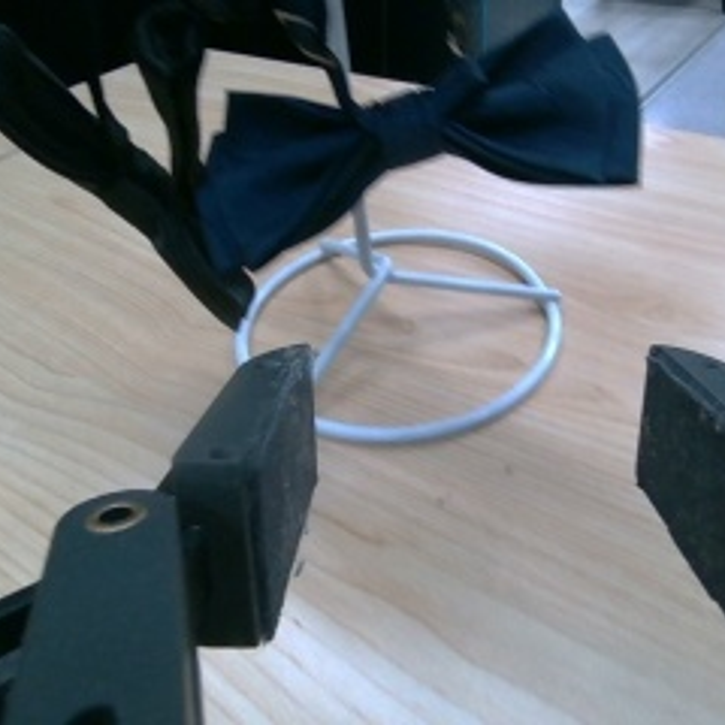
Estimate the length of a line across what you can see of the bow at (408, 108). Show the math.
True span ~ 11.1 cm
Endpoints: (210, 153), (623, 60)
Span in pixels = sqrt((623 - 210)**2 + (153 - 60)**2) = 423 px
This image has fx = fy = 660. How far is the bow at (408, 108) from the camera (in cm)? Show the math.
Distance = focal length * true span / span in pixels = 660 * 11.1 / 423 = 17.3 cm
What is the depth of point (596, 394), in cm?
24.6
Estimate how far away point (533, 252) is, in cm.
31.6
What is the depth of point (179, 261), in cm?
19.1
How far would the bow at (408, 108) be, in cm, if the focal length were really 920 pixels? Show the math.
Distance = focal length * true span / span in pixels = 920 * 11.1 / 423 = 24.1 cm
